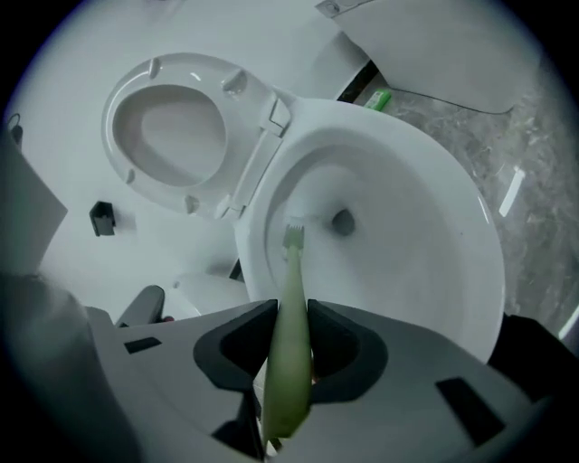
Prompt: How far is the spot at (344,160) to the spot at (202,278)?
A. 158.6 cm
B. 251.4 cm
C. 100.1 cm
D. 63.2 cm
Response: C

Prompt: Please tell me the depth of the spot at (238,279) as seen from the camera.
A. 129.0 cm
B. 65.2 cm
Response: A

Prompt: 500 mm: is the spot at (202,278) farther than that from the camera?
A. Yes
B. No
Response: A

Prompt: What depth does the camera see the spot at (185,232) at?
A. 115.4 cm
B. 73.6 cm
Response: B

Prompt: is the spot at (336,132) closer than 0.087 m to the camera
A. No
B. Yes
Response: A

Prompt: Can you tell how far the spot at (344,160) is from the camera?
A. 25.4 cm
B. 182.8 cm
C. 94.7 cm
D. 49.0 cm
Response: A

